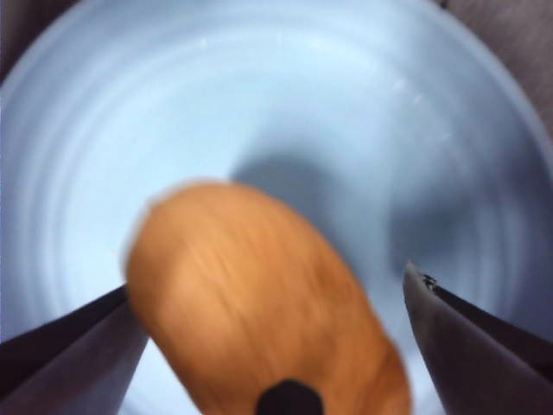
Distance, please: fingertips to the plate near (x=346, y=104). In millimeters, please. Format: JSON

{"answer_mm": 66}

Sideways move to line up with the potato near (x=259, y=302), please. In millimeters, please. Format: JSON Count right as positive.

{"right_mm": -5}

Estimate the camera's range to the potato near (x=259, y=302). In millimeters, please. Format: JSON

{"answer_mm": 90}

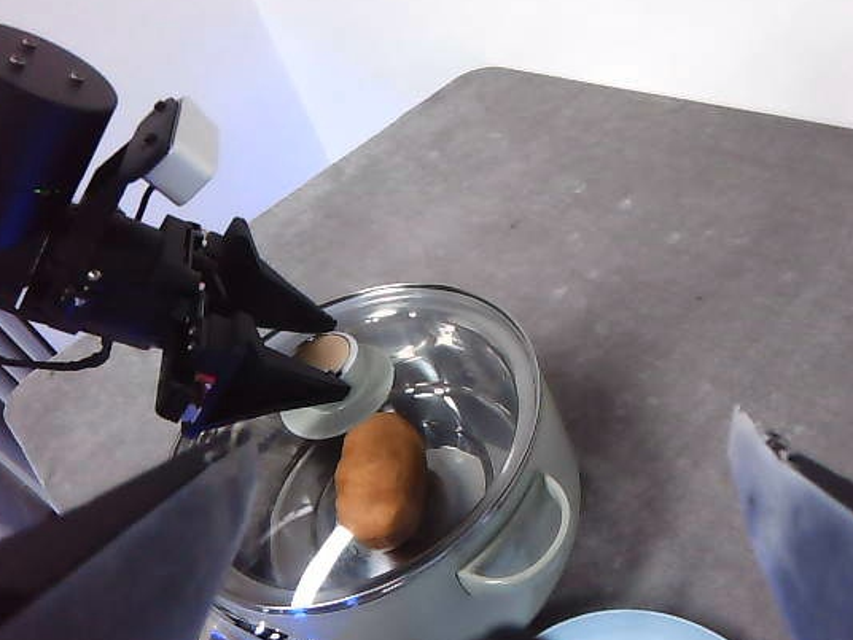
Distance, please: fingertips to the orange-brown potato near (x=379, y=476). In millimeters, please. Format: JSON

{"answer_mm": 334}

